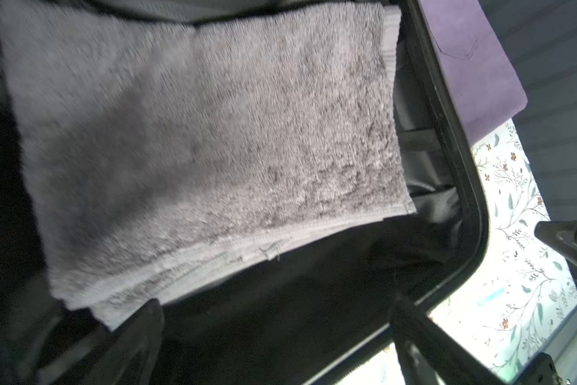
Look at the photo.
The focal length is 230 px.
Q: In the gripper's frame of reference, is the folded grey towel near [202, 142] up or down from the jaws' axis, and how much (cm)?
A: The up/down move of the end effector in its own frame that lines it up with the folded grey towel near [202, 142] is 2.5 cm up.
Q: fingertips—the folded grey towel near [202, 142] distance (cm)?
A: The folded grey towel near [202, 142] is 14.1 cm away.
